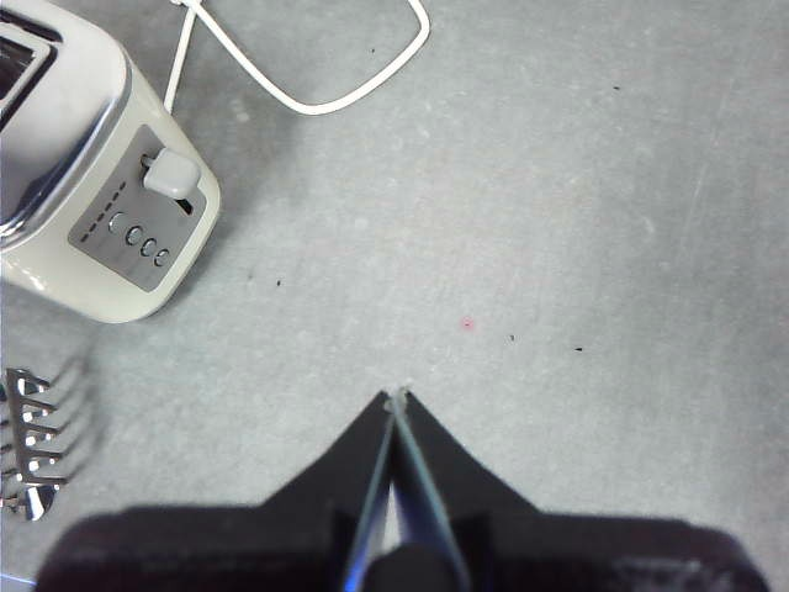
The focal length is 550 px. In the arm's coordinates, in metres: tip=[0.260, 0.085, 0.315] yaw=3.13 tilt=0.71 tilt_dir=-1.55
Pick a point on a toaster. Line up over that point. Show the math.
Toaster: pixel (111, 194)
Where the gripper would land: (411, 460)
Gap right in the image ≈ -0.171 m
Gap up in the image ≈ 0.139 m
Image right, in the arm's axes = (cos(yaw), sin(yaw)) = (cos(3.13), sin(3.13)) = (-1.000, 0.012)
Image up, in the arm's axes = (-sin(yaw), cos(yaw)) = (-0.012, -1.000)
Move = gap right · image right + gap up · image up = -0.171 · (-1.000, 0.012) + 0.139 · (-0.012, -1.000) = (0.169, -0.141) m
Goal = tip + move = (0.260, 0.085) + (0.169, -0.141) = (0.429, -0.056) m
Length of the move = √(0.169² + (-0.141)²) = 0.220 m
Lined up already (within 0.02 m)? 0.220 ≥ 0.02, so no
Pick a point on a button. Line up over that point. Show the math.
Button: pixel (149, 246)
Where the gripper would land: (411, 460)
Gap right in the image ≈ -0.175 m
Gap up in the image ≈ 0.133 m
Image right, in the arm's axes = (cos(yaw), sin(yaw)) = (cos(3.13), sin(3.13)) = (-1.000, 0.012)
Image up, in the arm's axes = (-sin(yaw), cos(yaw)) = (-0.012, -1.000)
Move = gap right · image right + gap up · image up = -0.175 · (-1.000, 0.012) + 0.133 · (-0.012, -1.000) = (0.173, -0.135) m
Goal = tip + move = (0.260, 0.085) + (0.173, -0.135) = (0.433, -0.050) m
Length of the move = √(0.173² + (-0.135)²) = 0.219 m
Lined up already (within 0.02 m)? 0.219 ≥ 0.02, so no
